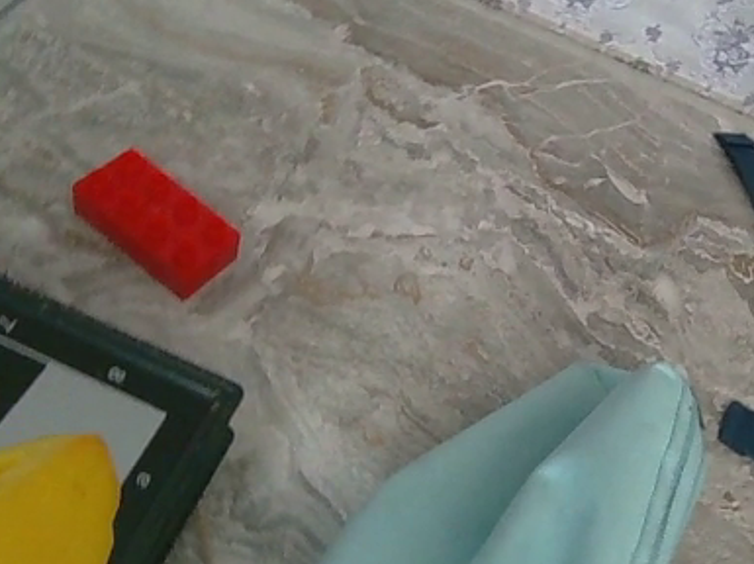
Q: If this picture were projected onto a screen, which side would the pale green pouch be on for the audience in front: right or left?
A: Right
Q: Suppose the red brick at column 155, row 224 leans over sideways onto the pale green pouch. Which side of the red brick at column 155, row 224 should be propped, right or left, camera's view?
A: Right
